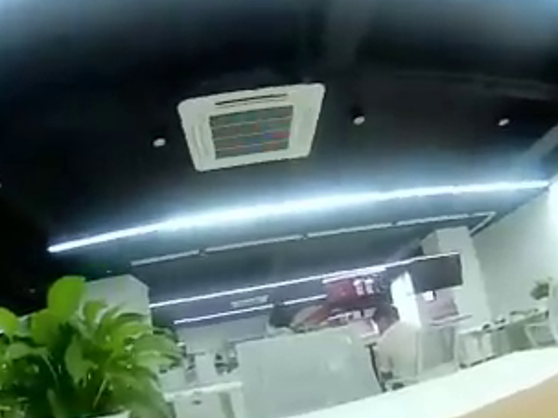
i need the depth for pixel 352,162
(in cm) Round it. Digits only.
376
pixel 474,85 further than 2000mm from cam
yep
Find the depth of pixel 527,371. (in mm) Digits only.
704
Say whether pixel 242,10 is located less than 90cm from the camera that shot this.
nope
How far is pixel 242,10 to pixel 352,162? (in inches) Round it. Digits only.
84
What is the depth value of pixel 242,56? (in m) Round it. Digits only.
2.30
